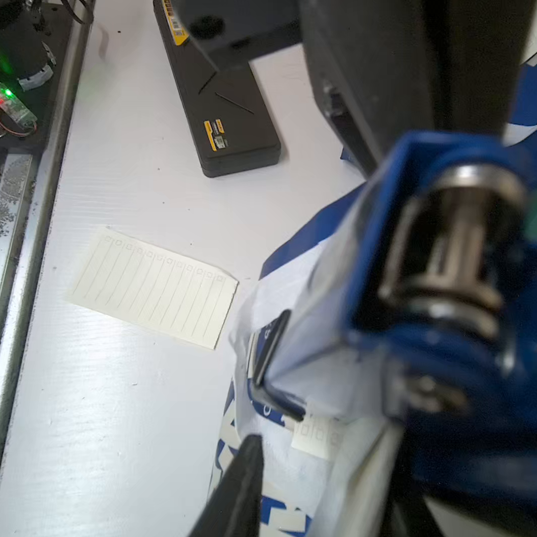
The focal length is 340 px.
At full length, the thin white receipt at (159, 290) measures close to 0.144 metres.
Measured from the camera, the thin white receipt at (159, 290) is 0.323 metres away.
